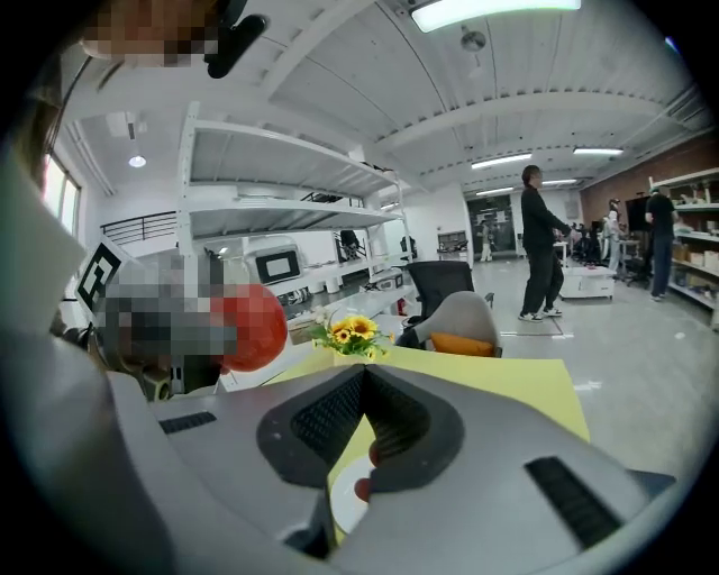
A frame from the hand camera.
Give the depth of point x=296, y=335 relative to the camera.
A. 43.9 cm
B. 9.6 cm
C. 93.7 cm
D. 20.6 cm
C. 93.7 cm
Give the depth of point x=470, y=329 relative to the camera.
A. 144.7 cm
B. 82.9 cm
B. 82.9 cm
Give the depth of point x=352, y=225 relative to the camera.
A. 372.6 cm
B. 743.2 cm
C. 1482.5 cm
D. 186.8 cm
D. 186.8 cm
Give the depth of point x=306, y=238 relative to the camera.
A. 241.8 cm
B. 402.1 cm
B. 402.1 cm
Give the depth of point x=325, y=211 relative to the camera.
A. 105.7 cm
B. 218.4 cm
A. 105.7 cm
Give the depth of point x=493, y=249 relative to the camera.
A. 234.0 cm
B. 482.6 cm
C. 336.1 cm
B. 482.6 cm
